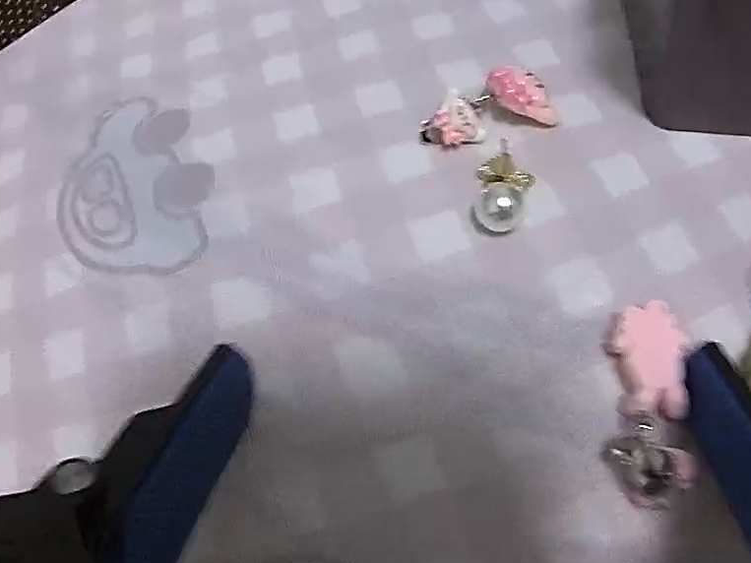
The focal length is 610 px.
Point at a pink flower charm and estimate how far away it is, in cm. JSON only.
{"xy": [517, 90], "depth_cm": 15.7}
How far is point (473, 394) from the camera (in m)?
0.12
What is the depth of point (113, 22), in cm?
19.1
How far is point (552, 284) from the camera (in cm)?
13.1
